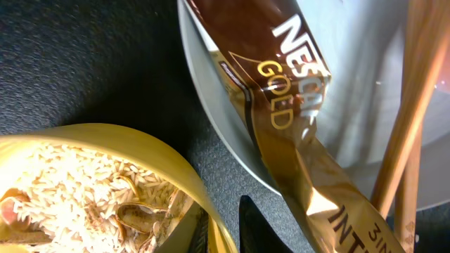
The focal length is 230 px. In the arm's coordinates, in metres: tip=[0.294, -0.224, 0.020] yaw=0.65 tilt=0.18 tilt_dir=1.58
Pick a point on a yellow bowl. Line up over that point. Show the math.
Yellow bowl: pixel (119, 140)
Where the gripper would land: (218, 174)
Gap right in the picture ≈ -0.040 m
Gap up in the picture ≈ 0.028 m
Picture right, in the arm's axes = (cos(yaw), sin(yaw)) = (cos(0.65), sin(0.65)) = (0.796, 0.605)
Picture up, in the arm's axes = (-sin(yaw), cos(yaw)) = (-0.605, 0.796)
Move = gap right × picture right + gap up × picture up = -0.040 × (0.796, 0.605) + 0.028 × (-0.605, 0.796) = (-0.049, -0.002) m
Goal = tip + move = (0.294, -0.224) + (-0.049, -0.002) = (0.245, -0.226) m
Length of the move = √((-0.049)² + (-0.002)²) = 0.049 m
Lined up to begin with (within 0.02 m)? 0.049 ≥ 0.02, so no
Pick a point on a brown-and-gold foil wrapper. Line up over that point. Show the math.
Brown-and-gold foil wrapper: pixel (268, 59)
Where the gripper would land: (218, 174)
Gap right in the picture ≈ 0.015 m
Gap up in the picture ≈ 0.060 m
Picture right, in the arm's axes = (cos(yaw), sin(yaw)) = (cos(0.65), sin(0.65)) = (0.796, 0.605)
Picture up, in the arm's axes = (-sin(yaw), cos(yaw)) = (-0.605, 0.796)
Move = gap right × picture right + gap up × picture up = 0.015 × (0.796, 0.605) + 0.060 × (-0.605, 0.796) = (-0.024, 0.057) m
Goal = tip + move = (0.294, -0.224) + (-0.024, 0.057) = (0.270, -0.167) m
Length of the move = √((-0.024)² + 0.057²) = 0.062 m
Lined up to begin with (within 0.02 m)? 0.062 ≥ 0.02, so no
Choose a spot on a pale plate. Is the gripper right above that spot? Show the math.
Pale plate: pixel (356, 27)
Where the gripper would land: (218, 174)
Gap right in the picture ≈ 0.061 m
Gap up in the picture ≈ 0.073 m
Picture right, in the arm's axes = (cos(yaw), sin(yaw)) = (cos(0.65), sin(0.65)) = (0.796, 0.605)
Picture up, in the arm's axes = (-sin(yaw), cos(yaw)) = (-0.605, 0.796)
Move = gap right × picture right + gap up × picture up = 0.061 × (0.796, 0.605) + 0.073 × (-0.605, 0.796) = (0.004, 0.095) m
Goal = tip + move = (0.294, -0.224) + (0.004, 0.095) = (0.298, -0.129) m
Length of the move = √(0.004² + 0.095²) = 0.095 m
Lined up (within 0.02 m)? 0.095 ≥ 0.02, so no
